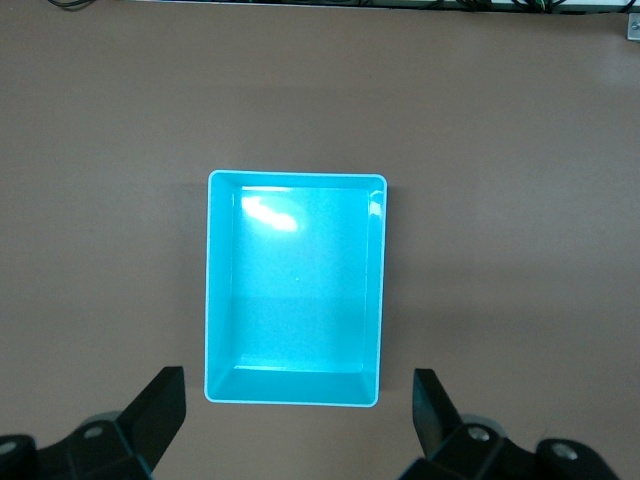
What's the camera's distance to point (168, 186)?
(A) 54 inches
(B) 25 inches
(B)

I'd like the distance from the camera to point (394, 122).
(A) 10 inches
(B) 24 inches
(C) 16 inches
(B)

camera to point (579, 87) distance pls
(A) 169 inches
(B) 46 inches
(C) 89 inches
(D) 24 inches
(D)

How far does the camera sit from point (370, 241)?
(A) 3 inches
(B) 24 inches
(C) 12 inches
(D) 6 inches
(B)

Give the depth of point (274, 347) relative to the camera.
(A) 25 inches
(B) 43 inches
(A)

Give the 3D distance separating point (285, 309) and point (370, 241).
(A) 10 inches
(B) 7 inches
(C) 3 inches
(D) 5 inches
(B)

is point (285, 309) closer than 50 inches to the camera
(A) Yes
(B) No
(A)

